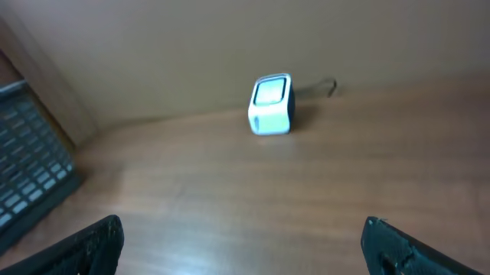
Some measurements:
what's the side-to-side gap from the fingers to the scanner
Best guess: 5.6 cm to the right.
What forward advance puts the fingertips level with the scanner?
Estimated 43.7 cm.
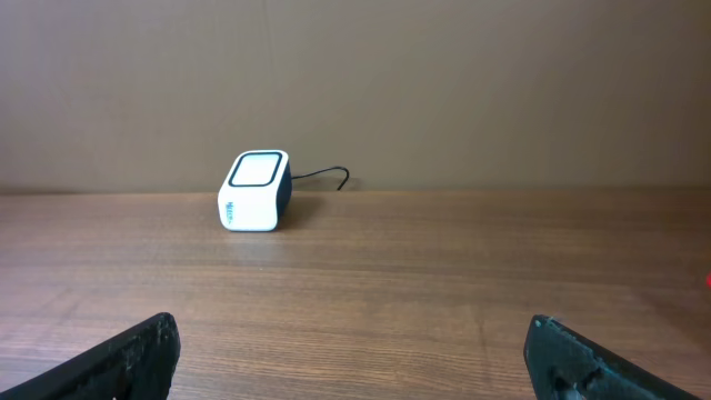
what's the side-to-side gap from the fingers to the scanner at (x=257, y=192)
Best guess: 13.8 cm to the left.
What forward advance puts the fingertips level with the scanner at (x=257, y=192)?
Estimated 39.9 cm.
